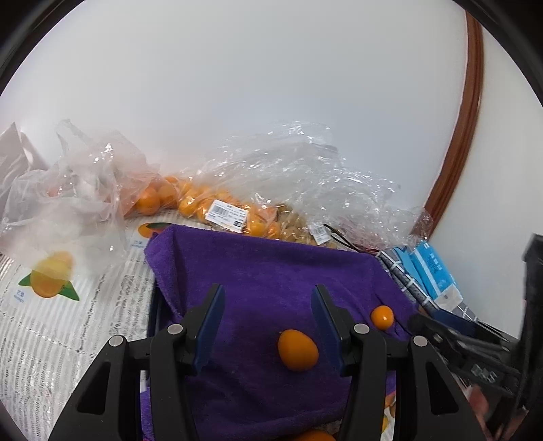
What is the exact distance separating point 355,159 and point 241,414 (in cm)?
49.5

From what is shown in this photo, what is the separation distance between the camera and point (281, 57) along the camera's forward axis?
0.28m

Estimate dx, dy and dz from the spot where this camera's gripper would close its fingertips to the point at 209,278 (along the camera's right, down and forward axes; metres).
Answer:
(-0.064, 0.012, 0.087)

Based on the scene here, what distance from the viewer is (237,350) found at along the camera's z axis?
158mm

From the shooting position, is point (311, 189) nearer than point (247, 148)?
No

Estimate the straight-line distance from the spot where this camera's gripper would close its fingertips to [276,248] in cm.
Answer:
14.2

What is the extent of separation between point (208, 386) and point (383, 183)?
0.44 meters

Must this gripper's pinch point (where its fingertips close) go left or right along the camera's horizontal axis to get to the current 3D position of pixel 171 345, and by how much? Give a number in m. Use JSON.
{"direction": "left", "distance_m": 0.036}

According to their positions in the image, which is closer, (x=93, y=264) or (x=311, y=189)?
(x=93, y=264)

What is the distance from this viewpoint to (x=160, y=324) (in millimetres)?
129

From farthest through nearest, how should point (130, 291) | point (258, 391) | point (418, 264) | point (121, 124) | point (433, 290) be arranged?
point (418, 264) > point (433, 290) > point (121, 124) > point (130, 291) > point (258, 391)

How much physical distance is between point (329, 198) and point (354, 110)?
20.9 cm

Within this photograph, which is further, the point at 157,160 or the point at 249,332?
the point at 157,160

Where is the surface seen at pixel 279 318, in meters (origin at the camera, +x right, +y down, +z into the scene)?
(0.012, 0.086, 0.206)

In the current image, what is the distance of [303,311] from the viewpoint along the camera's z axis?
226mm

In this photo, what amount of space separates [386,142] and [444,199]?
0.34 m

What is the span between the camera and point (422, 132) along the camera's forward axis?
418 mm

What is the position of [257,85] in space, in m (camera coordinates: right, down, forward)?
(-0.018, -0.268, 0.303)

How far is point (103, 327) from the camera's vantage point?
0.12m

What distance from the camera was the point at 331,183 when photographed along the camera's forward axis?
0.40 meters

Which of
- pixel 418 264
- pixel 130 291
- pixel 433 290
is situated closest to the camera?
pixel 130 291

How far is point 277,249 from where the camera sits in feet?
0.89

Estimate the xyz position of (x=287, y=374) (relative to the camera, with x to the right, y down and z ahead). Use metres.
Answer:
(0.017, 0.120, 0.152)

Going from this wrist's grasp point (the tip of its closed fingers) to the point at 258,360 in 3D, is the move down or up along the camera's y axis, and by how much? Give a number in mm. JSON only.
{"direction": "down", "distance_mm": 72}

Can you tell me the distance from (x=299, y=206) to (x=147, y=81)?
1.214ft

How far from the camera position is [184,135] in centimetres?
32.2

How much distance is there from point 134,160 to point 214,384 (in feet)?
0.83
